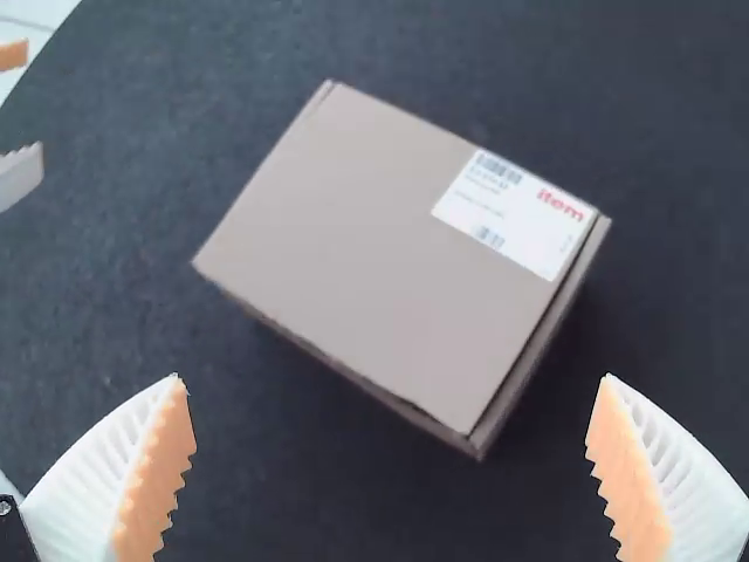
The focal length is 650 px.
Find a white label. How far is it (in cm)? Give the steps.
Position in the image: (503, 205)
Edge pixels: (455, 179), (575, 247)
Apparent span = √((575 − 455)² + (247 − 179)²) = 138 px
Real span ≈ 6.8 cm
Depth = focal length × real span ÷ apparent span = 650 × 6.8 ÷ 138 = 32.0 cm
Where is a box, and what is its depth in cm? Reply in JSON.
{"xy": [414, 258], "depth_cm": 30.3}
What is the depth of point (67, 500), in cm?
9.4
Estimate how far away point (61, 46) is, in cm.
53.7
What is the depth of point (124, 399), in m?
0.41
